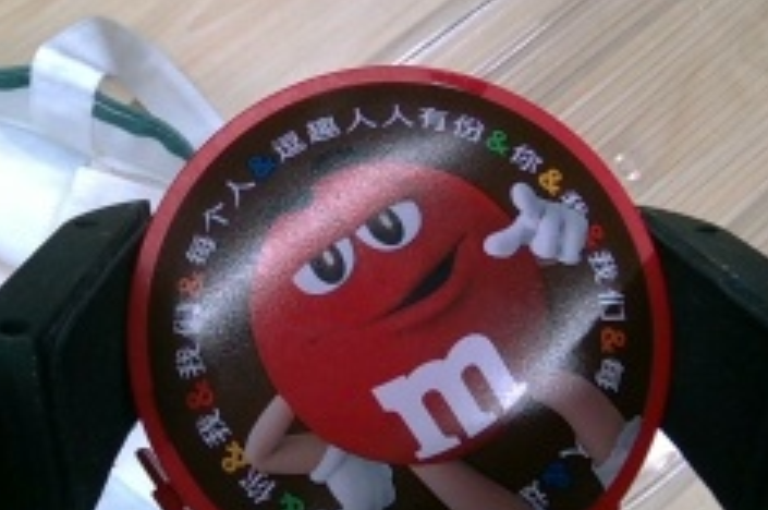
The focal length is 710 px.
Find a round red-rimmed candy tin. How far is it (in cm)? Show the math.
Position in the image: (400, 308)
Endpoints: (132, 336), (665, 336)
Size in the image = 665 - 132 = 533 px
Actual size ≈ 6.2 cm
Distance from the camera = focal length * actual size / size in the image = 710 * 6.2 / 533 = 8.3 cm
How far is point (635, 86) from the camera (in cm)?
32.8
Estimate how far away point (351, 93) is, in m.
0.09
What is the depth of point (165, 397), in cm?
8.2
